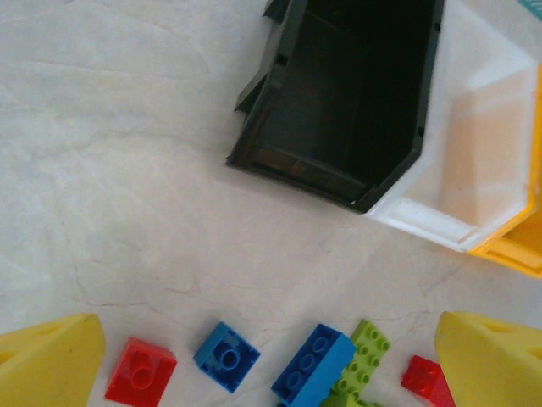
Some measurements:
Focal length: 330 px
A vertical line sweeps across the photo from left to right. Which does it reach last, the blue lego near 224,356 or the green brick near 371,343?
the green brick
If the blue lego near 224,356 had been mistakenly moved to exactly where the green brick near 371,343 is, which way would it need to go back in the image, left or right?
left
